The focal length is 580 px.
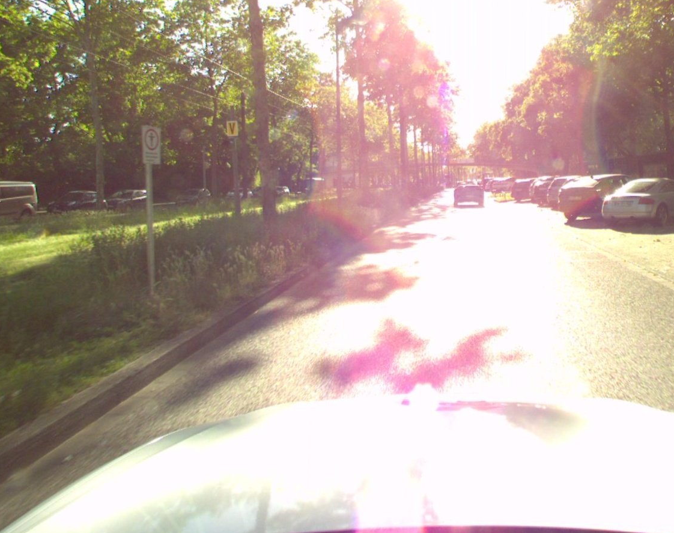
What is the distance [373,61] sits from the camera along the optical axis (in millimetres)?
33646

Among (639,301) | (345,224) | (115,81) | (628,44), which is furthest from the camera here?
(115,81)

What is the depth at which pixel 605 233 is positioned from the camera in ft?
47.5

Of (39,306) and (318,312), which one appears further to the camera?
(318,312)

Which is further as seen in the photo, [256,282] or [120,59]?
[120,59]

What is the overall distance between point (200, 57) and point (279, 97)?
29.6ft

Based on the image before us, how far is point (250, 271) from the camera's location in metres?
8.11

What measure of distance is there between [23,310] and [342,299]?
346 centimetres

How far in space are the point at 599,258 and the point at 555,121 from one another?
130 ft

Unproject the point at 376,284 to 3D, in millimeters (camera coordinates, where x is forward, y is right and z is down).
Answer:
(8898, 652, 249)

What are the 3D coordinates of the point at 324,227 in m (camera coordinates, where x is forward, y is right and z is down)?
(13.13, -0.19, -0.87)

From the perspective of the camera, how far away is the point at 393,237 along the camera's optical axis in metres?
16.2

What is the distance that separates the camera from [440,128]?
68852 millimetres

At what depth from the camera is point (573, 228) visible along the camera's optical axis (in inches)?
658

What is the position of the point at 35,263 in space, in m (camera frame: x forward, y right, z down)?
(12.13, -5.42, -0.16)

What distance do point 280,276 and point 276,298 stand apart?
86 cm

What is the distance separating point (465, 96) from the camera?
2188 inches

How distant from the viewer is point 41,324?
596 cm

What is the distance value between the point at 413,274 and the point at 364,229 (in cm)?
697

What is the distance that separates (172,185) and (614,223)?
60420 mm

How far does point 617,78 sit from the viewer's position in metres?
24.7

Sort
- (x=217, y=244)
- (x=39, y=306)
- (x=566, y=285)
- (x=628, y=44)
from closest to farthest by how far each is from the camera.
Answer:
(x=39, y=306) → (x=566, y=285) → (x=217, y=244) → (x=628, y=44)

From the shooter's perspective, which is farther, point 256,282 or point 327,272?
point 327,272
